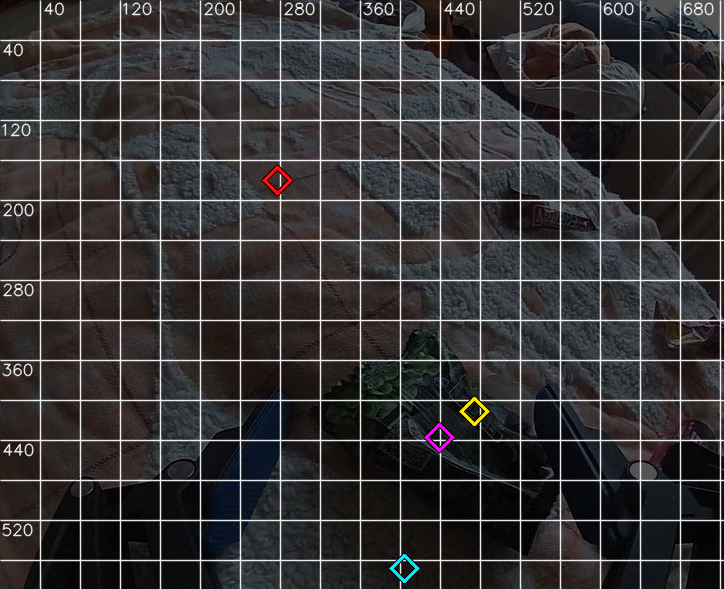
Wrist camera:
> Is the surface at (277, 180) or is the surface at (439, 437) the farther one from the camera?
The surface at (277, 180)
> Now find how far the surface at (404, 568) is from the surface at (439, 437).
4.1 cm
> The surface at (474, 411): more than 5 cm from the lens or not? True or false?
True
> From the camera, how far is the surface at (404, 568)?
8.6 cm
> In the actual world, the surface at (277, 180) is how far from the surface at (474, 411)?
13.2 cm
